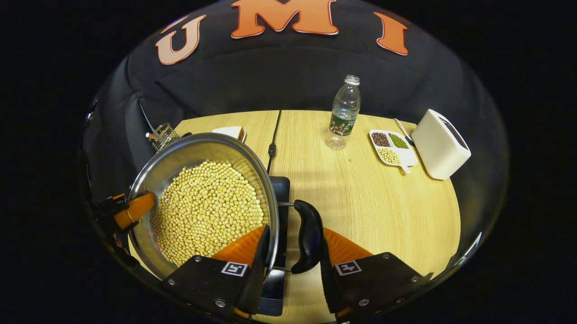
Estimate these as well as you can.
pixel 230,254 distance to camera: 0.081 m
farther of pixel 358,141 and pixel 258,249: pixel 358,141
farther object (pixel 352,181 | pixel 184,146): pixel 352,181
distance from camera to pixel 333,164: 0.343 m
